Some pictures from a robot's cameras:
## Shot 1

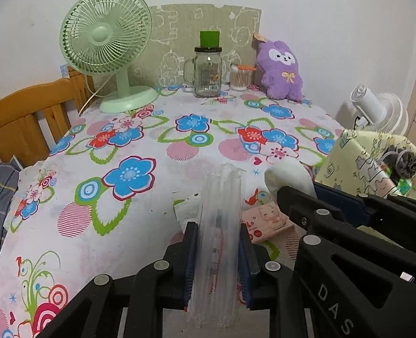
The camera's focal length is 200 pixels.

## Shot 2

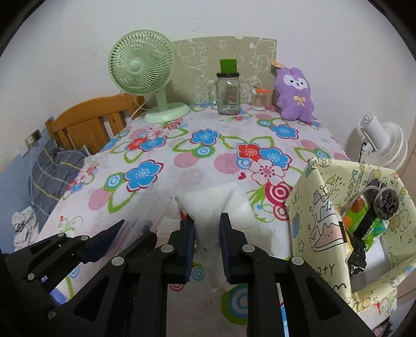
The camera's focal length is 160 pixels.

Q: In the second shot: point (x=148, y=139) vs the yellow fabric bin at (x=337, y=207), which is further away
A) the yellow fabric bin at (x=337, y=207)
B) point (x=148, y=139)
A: B
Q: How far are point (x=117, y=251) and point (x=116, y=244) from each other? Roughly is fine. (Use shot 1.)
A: 1 centimeter
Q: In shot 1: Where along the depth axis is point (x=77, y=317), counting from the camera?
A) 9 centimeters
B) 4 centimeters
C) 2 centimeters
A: B
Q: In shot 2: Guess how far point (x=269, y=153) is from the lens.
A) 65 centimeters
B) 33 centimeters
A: B
